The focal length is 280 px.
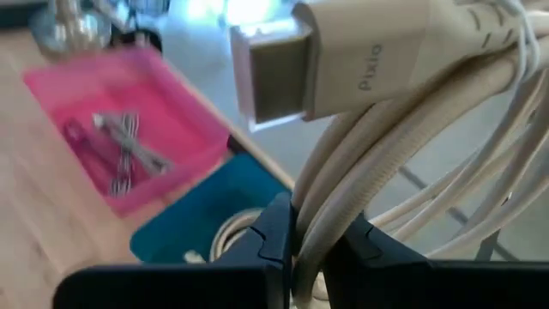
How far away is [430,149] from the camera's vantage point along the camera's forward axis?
210.9 centimetres

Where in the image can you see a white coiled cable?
(403, 154)

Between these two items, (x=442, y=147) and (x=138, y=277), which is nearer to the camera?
(x=138, y=277)

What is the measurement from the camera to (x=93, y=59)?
0.445 meters

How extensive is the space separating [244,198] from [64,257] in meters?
0.230

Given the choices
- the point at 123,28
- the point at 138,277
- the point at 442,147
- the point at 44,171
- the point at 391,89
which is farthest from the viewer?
the point at 442,147

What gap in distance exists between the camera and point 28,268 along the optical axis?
312 mm

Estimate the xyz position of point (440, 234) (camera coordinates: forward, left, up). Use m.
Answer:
(1.653, -0.959, -0.481)

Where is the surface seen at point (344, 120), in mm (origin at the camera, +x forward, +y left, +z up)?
(72, -16, 9)

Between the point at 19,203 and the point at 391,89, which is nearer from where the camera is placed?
the point at 391,89

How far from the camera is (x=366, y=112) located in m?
0.068

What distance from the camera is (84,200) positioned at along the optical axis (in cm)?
37.3

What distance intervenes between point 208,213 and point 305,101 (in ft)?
1.224

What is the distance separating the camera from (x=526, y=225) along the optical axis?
1858mm

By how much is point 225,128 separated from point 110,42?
0.326 m

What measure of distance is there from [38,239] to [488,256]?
204.2 centimetres

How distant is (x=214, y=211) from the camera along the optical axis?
1.335 feet

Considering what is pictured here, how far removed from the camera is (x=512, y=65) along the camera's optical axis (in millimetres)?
64
